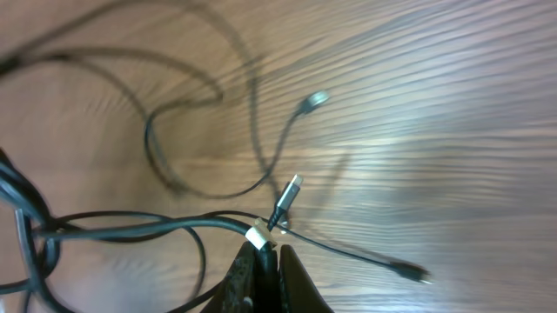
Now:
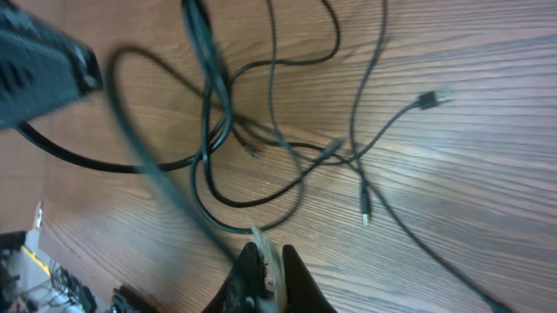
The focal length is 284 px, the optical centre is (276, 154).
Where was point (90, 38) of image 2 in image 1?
[5, 117]
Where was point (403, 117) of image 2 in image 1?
[294, 124]
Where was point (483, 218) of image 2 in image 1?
[381, 197]
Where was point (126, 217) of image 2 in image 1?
[87, 285]
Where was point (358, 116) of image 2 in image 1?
[257, 132]
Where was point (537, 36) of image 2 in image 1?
[374, 28]
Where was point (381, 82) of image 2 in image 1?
[267, 96]
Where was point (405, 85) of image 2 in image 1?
[287, 94]
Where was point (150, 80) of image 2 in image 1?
[72, 144]
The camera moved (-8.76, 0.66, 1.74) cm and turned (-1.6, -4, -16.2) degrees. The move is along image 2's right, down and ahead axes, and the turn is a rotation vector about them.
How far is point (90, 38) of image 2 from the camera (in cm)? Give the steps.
Match in image 1: (5, 117)
Lens distortion: small
With the camera's turn undone = (5, 117) rotated by (1.6, 4, 16.2) degrees = (59, 44)
Parallax in x = 59 − 90 = -31 px
Pixels from centre = 59 − 276 = -217 px
Depth = (focal length × move right − pixels from centre × move ahead) / parallax = (284 × (-8.76) − (-217) × 1.74) / (-31) = (-2487.84 − (-377.58)) / (-31) = -2110.26 / (-31) = 68.1 cm
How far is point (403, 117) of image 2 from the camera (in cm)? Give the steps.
Match in image 1: (294, 124)
Lens distortion: small
With the camera's turn undone = (294, 124) rotated by (1.6, 4, 16.2) degrees = (323, 125)
Parallax in x = 323 − 403 = -80 px
Pixels from centre = 323 − 276 = 47 px
Depth = (focal length × move right − pixels from centre × move ahead) / parallax = (284 × (-8.76) − 47 × 1.74) / (-80) = (-2487.84 − 81.78) / (-80) = -2569.62 / (-80) = 32.1 cm
